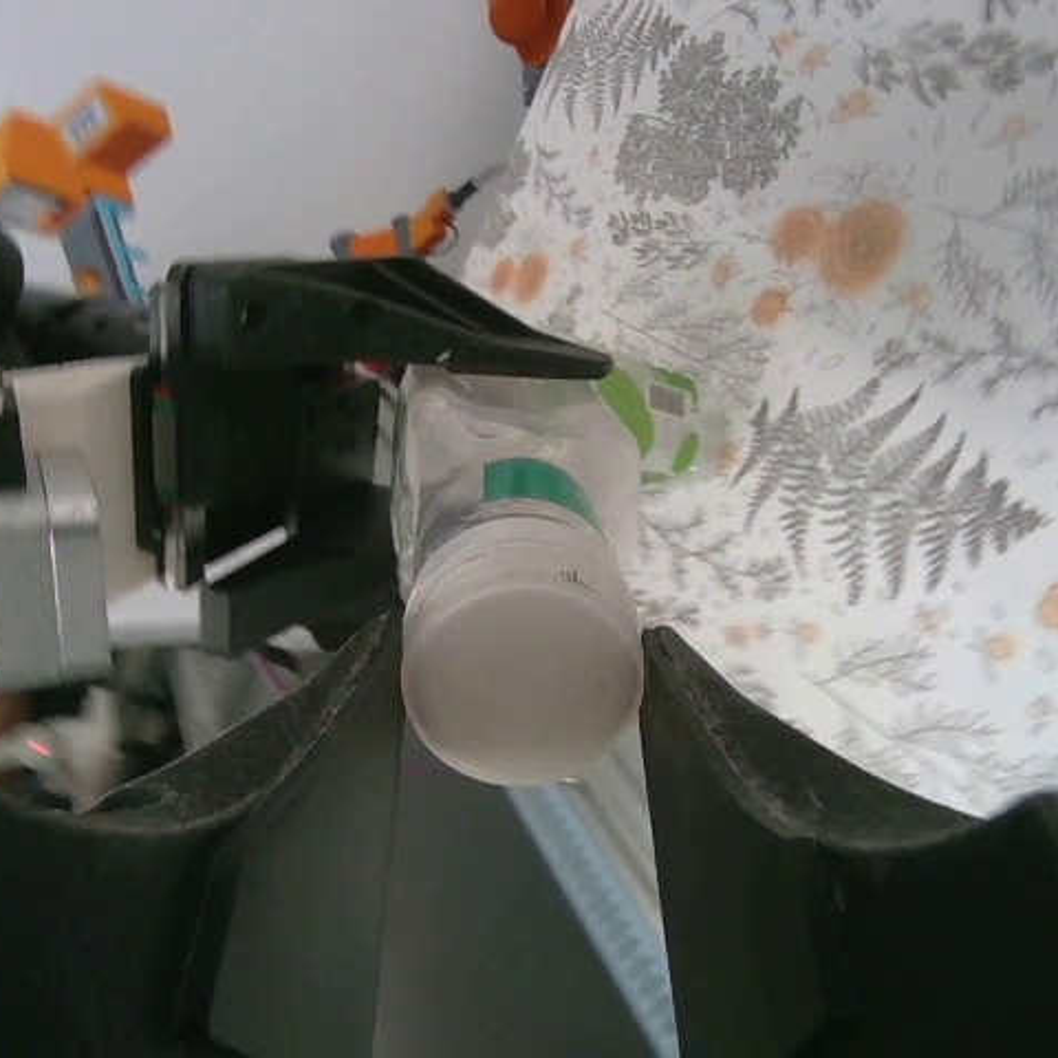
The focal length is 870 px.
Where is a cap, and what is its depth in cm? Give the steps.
Location: (523, 660)
Edges: (522, 516), (522, 783)
Apparent size = 783 - 516 = 267 px
Physical size ≈ 4.5 cm
Depth = focal length · physical size / apparent size = 870 · 4.5 / 267 = 14.7 cm
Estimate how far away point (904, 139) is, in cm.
40.6
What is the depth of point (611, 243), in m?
0.575
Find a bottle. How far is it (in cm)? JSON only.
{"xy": [514, 468], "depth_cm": 18.1}
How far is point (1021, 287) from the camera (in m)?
0.353
